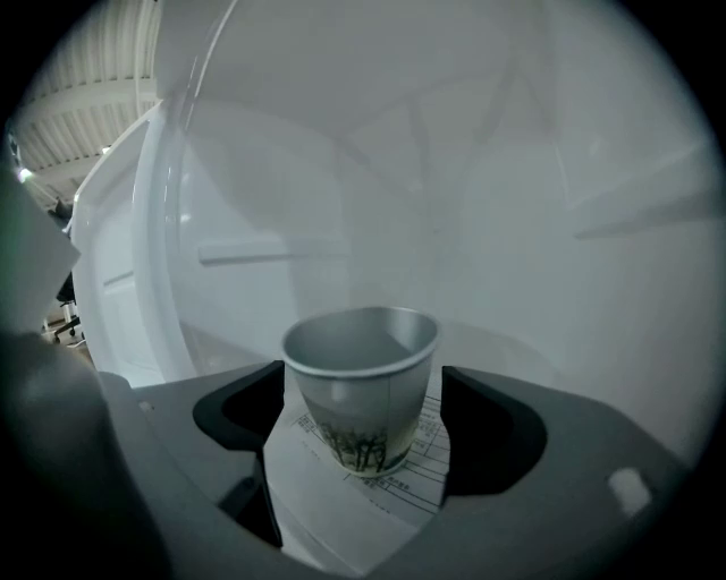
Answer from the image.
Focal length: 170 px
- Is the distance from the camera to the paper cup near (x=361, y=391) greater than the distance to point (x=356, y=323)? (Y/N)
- N
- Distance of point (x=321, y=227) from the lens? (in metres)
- about 0.475 metres
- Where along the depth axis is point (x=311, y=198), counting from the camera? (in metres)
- about 0.449 metres
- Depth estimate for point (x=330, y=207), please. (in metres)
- about 0.488 metres
